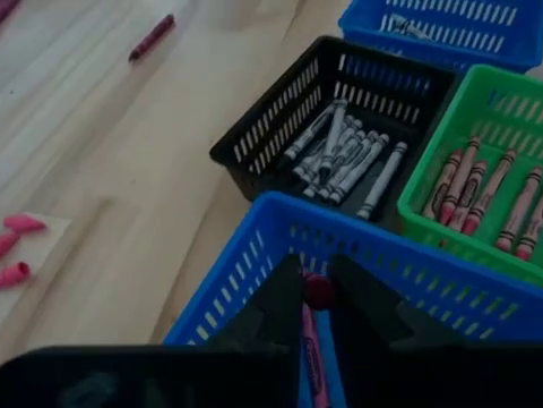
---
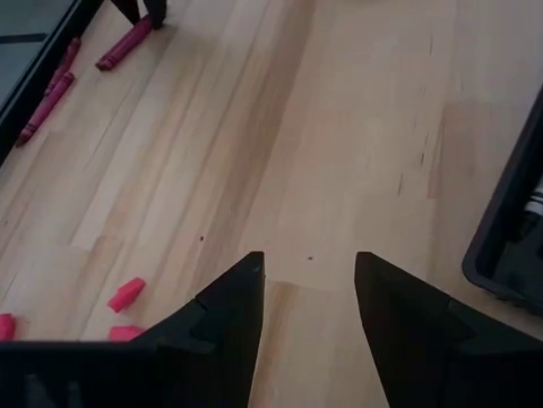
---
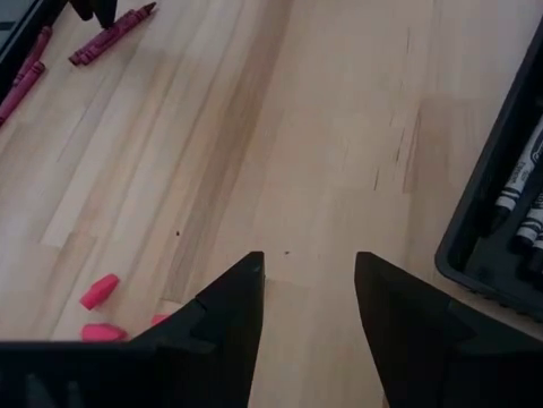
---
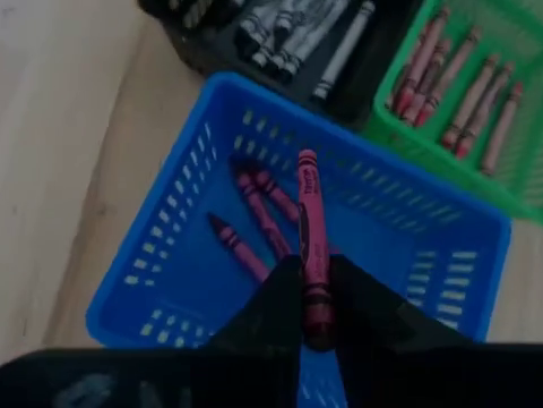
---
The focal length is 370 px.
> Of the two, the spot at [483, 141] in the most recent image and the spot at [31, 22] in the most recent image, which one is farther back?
The spot at [483, 141] in the most recent image.
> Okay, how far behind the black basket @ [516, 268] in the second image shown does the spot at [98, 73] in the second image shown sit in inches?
7.7 inches.
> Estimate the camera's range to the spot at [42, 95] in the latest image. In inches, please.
7.6 inches.
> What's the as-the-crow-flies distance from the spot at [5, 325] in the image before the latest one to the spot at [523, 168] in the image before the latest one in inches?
13.3 inches.
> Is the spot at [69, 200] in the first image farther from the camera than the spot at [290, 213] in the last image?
Yep.
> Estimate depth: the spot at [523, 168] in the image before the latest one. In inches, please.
7.5 inches.
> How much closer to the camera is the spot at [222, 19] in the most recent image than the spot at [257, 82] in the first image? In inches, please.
5.3 inches.
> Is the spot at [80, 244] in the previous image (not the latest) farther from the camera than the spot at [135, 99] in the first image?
Nope.
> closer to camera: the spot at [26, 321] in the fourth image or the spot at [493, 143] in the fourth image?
The spot at [26, 321] in the fourth image.
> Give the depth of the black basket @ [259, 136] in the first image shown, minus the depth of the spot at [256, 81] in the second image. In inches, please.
-1.9 inches.
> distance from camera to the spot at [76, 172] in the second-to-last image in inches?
11.7 inches.
